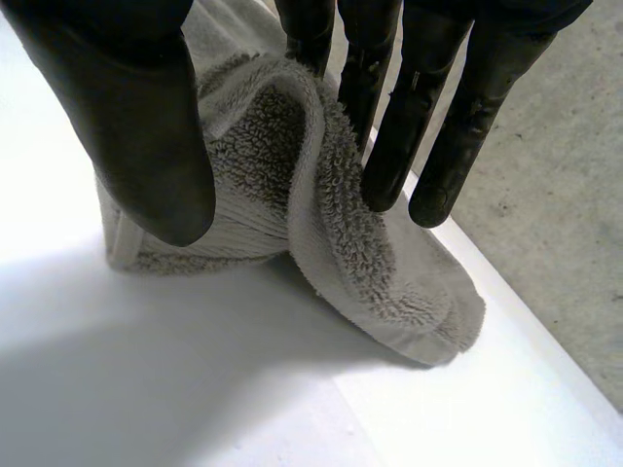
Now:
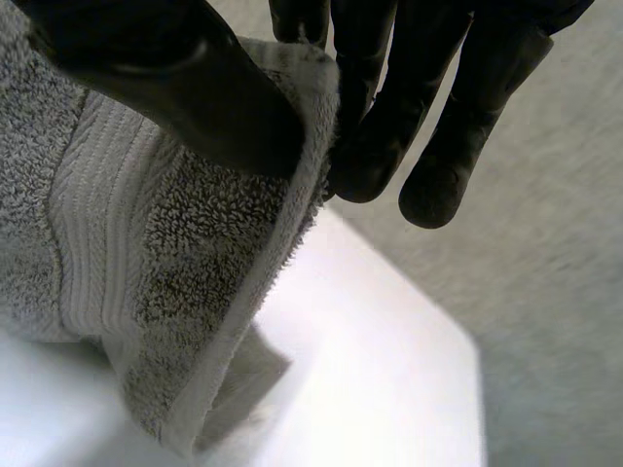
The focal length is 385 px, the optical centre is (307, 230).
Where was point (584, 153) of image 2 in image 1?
out of view
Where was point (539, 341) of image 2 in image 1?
out of view
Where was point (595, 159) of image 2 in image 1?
out of view
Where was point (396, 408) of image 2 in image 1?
out of view
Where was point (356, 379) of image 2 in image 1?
out of view
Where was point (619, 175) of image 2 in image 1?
out of view
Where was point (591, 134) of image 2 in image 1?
out of view
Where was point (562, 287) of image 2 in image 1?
out of view
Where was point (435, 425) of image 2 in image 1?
out of view
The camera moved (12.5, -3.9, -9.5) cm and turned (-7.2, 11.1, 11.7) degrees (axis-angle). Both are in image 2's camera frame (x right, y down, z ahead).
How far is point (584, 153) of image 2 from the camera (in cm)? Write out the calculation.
Match in image 1: out of view, so can't triangulate
Estimated depth ≈ 60.6 cm
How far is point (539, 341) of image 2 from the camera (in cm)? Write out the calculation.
Match in image 1: out of view, so can't triangulate
Estimated depth ≈ 70.1 cm
